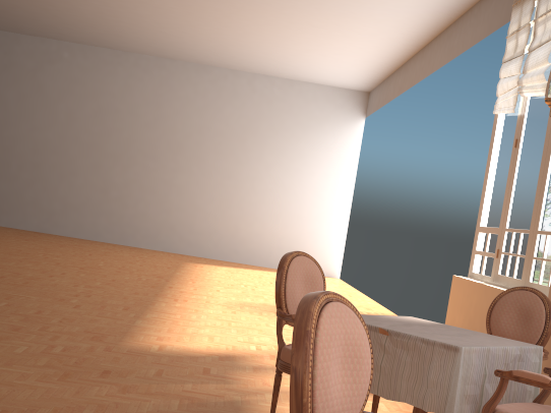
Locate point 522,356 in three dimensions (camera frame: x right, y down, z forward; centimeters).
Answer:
(116, 70, 420)

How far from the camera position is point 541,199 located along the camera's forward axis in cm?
720

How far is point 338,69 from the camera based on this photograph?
17.1m

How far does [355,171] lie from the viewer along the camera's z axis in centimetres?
1919

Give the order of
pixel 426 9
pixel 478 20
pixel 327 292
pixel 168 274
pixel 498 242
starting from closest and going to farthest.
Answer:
pixel 327 292, pixel 498 242, pixel 478 20, pixel 426 9, pixel 168 274

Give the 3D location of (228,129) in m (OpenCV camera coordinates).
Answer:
(-0.99, -1.61, 19.06)

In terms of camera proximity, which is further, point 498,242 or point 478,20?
point 478,20

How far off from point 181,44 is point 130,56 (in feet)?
7.61

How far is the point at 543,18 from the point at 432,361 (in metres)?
4.86

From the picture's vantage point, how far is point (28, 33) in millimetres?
18559

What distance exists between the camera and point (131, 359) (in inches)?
237

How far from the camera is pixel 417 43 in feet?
44.9

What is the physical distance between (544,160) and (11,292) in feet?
16.3

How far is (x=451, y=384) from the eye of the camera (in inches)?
149

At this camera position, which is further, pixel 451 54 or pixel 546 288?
pixel 451 54

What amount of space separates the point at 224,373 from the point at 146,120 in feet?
44.2

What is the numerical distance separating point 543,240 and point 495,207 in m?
1.44

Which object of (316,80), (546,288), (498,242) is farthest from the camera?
(316,80)

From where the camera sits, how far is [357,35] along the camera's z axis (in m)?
13.8

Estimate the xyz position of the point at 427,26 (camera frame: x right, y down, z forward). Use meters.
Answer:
(2.09, -2.47, 12.54)

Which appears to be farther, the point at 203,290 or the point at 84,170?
the point at 84,170

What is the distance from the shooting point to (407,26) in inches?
501

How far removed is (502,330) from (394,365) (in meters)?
1.27
